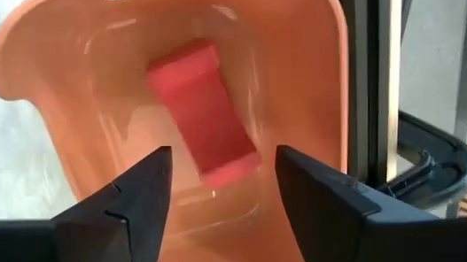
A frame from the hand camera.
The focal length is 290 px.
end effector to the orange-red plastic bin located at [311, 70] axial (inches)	0.9
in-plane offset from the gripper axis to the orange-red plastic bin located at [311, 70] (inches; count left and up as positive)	(-1.4, 1.2)
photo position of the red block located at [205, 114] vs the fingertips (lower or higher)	higher
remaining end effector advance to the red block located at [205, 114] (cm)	4.0
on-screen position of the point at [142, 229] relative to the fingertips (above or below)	below
